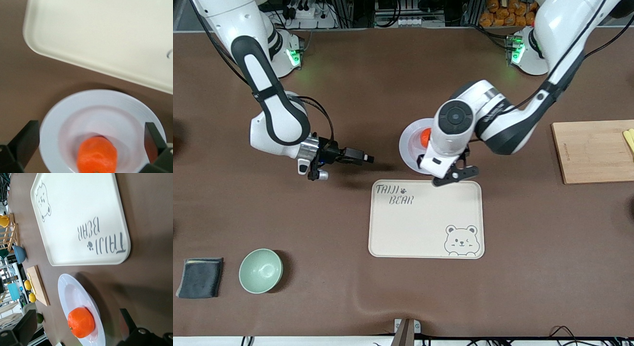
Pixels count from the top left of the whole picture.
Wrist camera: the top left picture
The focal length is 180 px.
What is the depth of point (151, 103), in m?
0.319
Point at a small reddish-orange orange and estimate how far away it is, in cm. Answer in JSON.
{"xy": [97, 156], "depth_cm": 29.3}
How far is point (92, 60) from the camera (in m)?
0.303
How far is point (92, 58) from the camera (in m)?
0.302
